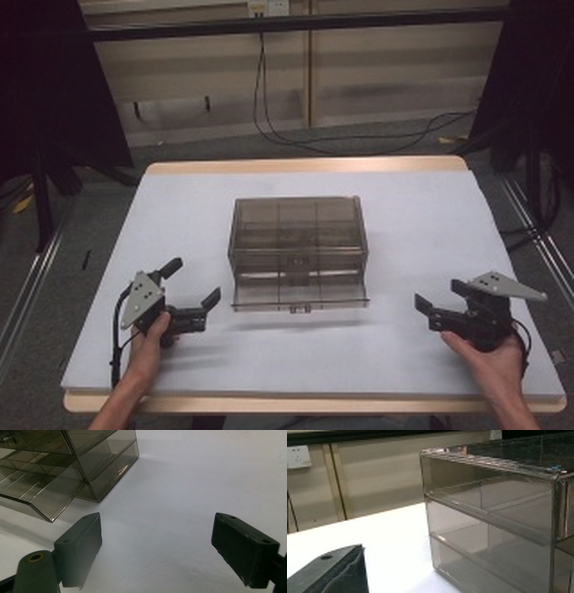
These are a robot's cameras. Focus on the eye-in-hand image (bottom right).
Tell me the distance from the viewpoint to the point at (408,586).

25.7 cm

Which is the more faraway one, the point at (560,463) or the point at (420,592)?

the point at (420,592)

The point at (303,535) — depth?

39.8 cm

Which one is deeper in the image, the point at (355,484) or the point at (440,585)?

the point at (355,484)

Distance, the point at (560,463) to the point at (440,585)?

14.4 cm

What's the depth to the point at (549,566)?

14.8 cm

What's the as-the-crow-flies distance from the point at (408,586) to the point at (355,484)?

101.1 cm

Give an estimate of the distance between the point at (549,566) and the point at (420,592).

12.6 cm

